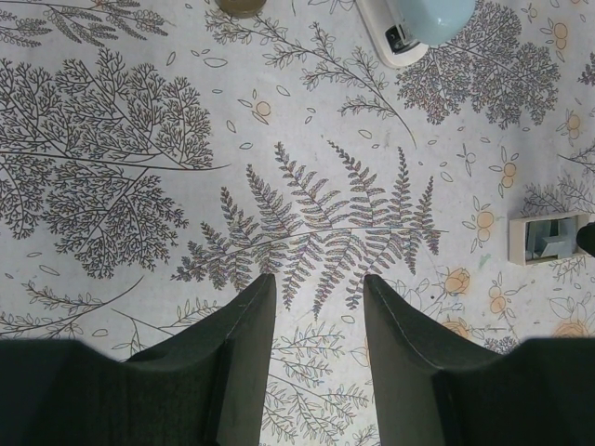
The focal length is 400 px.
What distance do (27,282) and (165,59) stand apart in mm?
124

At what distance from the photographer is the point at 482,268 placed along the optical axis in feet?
0.84

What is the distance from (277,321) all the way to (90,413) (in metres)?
0.19

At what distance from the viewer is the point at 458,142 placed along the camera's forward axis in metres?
0.24

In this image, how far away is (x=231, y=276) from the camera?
0.717 feet

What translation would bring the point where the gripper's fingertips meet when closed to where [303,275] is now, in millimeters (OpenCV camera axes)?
(-5, 10, 79)

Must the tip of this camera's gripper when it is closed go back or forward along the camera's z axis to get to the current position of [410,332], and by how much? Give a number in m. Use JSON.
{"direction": "back", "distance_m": 0.062}

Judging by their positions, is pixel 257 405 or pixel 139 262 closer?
pixel 257 405

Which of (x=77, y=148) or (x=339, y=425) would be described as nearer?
(x=77, y=148)

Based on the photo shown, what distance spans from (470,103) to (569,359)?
0.785ft

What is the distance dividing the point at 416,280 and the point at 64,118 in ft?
0.68

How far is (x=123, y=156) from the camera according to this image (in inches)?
7.85

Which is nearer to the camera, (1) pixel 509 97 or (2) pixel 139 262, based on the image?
(2) pixel 139 262

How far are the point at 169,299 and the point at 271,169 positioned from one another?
87 millimetres

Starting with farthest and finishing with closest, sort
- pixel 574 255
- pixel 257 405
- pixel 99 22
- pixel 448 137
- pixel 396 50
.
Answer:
pixel 574 255
pixel 448 137
pixel 396 50
pixel 99 22
pixel 257 405

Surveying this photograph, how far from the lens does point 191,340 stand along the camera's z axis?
0.278ft

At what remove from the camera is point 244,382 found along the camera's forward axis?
0.286 ft

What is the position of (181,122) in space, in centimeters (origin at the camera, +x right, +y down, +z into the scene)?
(-5.7, -5.0, 20.3)

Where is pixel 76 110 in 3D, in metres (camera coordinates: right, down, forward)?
(-0.102, -0.052, 0.193)

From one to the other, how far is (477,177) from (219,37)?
17.1 centimetres

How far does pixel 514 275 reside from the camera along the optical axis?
26.2cm

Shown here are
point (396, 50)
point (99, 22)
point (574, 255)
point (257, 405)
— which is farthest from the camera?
point (574, 255)

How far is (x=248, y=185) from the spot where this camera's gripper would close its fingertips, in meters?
0.09

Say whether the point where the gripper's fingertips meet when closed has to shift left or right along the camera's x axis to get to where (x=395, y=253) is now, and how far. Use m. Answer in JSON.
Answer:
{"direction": "right", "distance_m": 0.051}

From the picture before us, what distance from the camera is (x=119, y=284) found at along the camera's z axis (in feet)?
0.68

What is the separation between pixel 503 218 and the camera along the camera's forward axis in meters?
0.26

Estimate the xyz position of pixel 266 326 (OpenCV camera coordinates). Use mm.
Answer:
(-9, 32, 123)
